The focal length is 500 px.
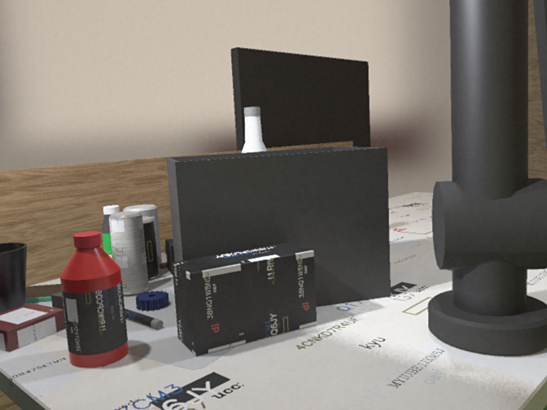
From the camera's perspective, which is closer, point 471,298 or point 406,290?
point 471,298

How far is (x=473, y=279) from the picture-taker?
0.571m

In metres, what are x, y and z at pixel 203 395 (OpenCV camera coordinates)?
(-0.068, 0.186, 0.490)

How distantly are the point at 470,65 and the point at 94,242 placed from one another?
45.6 cm

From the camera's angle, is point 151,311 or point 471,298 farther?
point 151,311

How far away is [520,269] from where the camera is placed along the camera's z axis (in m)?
0.564

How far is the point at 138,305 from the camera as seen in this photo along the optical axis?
2.445 ft

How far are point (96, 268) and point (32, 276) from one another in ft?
2.446

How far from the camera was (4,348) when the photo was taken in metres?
0.618

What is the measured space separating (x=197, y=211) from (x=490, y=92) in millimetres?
374

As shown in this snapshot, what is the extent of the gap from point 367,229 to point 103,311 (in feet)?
1.237

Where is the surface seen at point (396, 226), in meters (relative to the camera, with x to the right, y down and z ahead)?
(0.309, 0.055, 1.287)

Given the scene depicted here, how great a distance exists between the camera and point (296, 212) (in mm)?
699

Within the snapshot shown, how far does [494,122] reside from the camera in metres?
0.541

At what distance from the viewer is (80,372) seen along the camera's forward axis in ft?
1.811

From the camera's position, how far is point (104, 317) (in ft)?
1.836

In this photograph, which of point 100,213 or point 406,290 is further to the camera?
point 100,213
